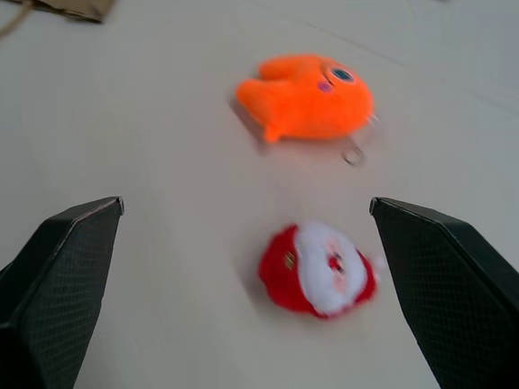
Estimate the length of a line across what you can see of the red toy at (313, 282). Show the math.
Actual span ≈ 5.3 cm
Edges: (297, 312), (341, 233)
Span in pixels = √((341 − 297)² + (312 − 233)²) = 90 px
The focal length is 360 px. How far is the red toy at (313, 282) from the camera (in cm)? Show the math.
Distance = focal length × actual span ÷ span in pixels = 360 × 5.3 ÷ 90 = 21.2 cm
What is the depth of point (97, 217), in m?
0.084
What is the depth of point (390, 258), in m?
0.093
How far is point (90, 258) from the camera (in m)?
0.079
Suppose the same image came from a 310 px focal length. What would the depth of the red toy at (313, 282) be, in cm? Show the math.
Distance = focal length × actual span ÷ span in pixels = 310 × 5.3 ÷ 90 = 18.3 cm
